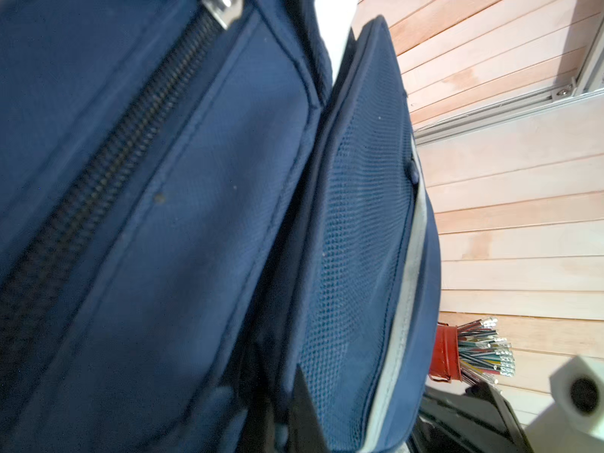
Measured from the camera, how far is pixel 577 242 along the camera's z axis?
57.9 cm

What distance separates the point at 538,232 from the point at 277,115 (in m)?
0.75

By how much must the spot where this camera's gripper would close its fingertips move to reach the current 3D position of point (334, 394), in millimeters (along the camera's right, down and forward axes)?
(22, 12, 13)

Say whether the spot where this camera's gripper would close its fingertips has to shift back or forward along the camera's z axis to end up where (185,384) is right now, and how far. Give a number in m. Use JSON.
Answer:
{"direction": "back", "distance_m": 0.026}

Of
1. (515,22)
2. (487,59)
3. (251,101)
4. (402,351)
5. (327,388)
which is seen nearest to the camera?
(251,101)

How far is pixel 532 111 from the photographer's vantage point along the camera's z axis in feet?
2.11

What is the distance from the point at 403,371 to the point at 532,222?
658 mm

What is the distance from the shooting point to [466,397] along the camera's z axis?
203 mm

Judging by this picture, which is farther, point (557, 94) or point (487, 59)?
point (557, 94)

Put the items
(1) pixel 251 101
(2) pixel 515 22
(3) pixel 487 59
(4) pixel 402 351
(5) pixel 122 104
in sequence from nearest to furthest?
(5) pixel 122 104
(1) pixel 251 101
(4) pixel 402 351
(2) pixel 515 22
(3) pixel 487 59

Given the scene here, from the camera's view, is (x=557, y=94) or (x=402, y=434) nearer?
(x=402, y=434)

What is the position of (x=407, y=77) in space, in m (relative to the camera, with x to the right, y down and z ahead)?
(0.227, -0.302, 0.584)

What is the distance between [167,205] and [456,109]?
2.629 feet

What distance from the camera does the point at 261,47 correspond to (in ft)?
0.25

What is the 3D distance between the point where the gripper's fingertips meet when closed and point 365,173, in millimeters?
92

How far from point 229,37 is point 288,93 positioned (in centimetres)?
2.3

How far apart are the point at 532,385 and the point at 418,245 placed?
0.63m

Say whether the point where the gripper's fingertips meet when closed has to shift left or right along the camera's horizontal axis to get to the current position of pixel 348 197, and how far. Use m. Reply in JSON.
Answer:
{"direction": "right", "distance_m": 0.028}

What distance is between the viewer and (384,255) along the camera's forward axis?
155 mm

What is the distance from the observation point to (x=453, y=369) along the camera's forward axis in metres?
0.48

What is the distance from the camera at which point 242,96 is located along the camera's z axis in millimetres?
73

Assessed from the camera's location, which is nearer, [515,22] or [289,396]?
[289,396]

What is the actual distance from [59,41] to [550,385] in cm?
28.2

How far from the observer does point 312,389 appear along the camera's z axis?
3.65 inches

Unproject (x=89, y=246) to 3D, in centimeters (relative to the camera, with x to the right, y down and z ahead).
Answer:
(-4.5, 0.4, 5.0)

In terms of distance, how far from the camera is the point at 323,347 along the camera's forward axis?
0.10 metres

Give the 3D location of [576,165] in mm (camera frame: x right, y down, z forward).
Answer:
(582, -120, 601)
